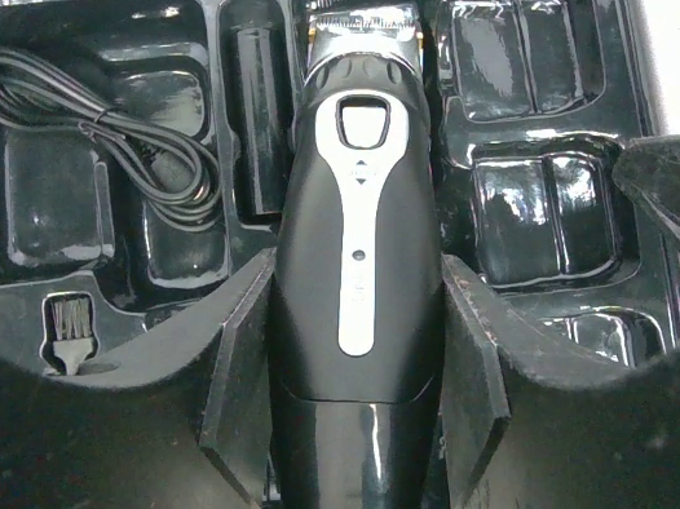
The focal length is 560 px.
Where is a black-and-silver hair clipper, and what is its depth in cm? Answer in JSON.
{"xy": [356, 322], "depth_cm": 10.9}
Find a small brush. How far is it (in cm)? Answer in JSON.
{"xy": [70, 308], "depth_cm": 18.1}
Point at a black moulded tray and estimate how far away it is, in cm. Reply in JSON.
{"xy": [25, 225], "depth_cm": 21.9}
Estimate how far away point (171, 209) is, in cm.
20.8
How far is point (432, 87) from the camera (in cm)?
20.3
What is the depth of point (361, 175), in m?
0.129
